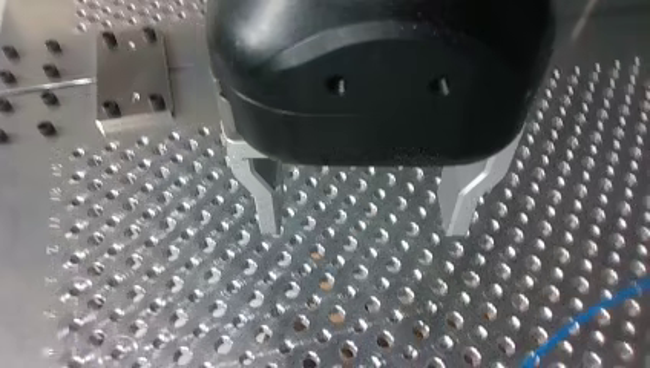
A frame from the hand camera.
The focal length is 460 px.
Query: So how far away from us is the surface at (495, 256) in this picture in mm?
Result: Around 275 mm.
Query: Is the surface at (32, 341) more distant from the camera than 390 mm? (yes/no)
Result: No.
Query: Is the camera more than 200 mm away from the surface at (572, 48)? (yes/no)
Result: Yes.
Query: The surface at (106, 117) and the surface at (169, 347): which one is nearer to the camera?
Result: The surface at (169, 347).
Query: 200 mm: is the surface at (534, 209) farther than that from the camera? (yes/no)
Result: Yes.
